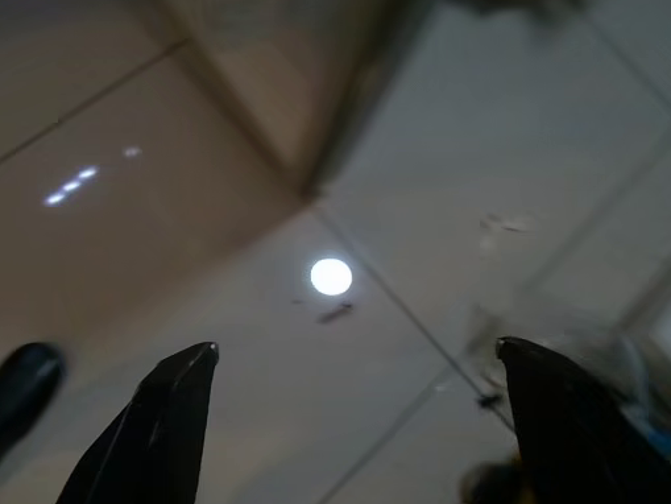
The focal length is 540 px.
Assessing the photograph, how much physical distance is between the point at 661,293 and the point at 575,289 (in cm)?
11.8

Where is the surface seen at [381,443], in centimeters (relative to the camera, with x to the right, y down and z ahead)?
(5.9, 24.5, 68.5)

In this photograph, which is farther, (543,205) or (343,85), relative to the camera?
(543,205)

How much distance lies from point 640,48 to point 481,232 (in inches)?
18.40

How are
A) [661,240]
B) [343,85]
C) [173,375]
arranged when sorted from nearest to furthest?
[173,375], [343,85], [661,240]

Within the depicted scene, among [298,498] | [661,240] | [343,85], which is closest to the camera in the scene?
[343,85]

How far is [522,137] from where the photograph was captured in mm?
856

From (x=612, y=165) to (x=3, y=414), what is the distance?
92.5 cm

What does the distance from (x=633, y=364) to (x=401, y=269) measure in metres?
0.335

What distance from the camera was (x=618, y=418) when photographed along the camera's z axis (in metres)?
0.086

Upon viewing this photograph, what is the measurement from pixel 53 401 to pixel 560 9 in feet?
3.187

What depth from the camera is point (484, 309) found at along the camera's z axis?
2.520 feet

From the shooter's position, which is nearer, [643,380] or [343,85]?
[343,85]

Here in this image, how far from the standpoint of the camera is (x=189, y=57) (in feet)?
2.615

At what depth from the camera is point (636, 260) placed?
85.7 cm

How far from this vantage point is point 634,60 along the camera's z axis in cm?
93.8

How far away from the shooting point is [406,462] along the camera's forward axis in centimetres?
68.7

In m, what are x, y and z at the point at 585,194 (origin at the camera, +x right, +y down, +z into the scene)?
(0.393, -0.090, 0.860)

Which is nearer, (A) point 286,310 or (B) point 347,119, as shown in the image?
(B) point 347,119

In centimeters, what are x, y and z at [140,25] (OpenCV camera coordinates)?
(-29.7, -34.5, 81.1)

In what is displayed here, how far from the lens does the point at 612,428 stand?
0.271 ft

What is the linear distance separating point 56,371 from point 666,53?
1.078m

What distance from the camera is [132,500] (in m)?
0.069
